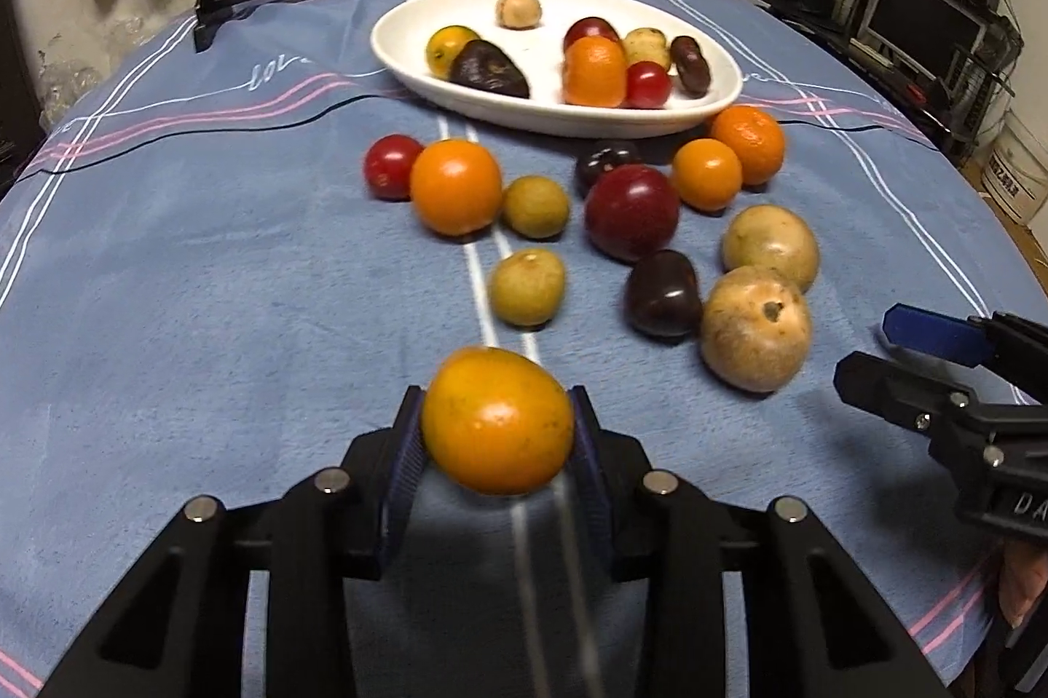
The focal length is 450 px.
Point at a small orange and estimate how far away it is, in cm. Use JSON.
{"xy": [498, 420], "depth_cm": 9.3}
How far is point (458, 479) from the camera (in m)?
0.097
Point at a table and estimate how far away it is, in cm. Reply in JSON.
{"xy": [203, 295], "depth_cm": 16.1}
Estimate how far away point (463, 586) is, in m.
0.102
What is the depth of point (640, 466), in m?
0.082
